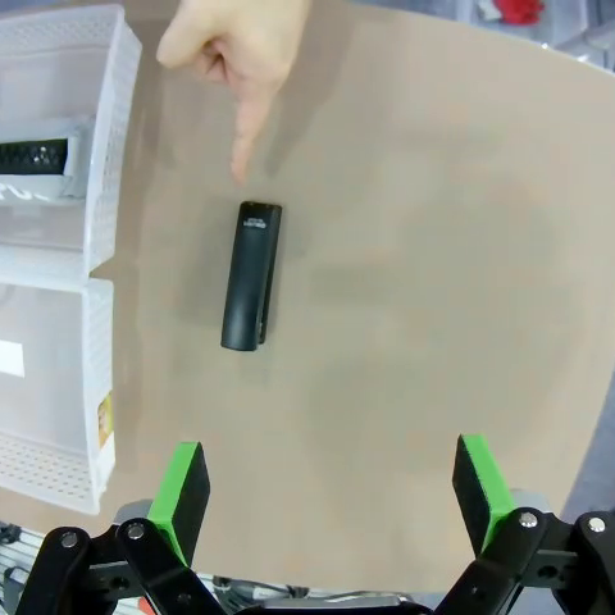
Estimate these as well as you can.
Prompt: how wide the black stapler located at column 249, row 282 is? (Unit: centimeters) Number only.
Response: 3.1

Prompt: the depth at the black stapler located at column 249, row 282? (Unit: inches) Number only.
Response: 13.5

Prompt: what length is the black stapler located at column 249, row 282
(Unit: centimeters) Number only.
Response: 11.0

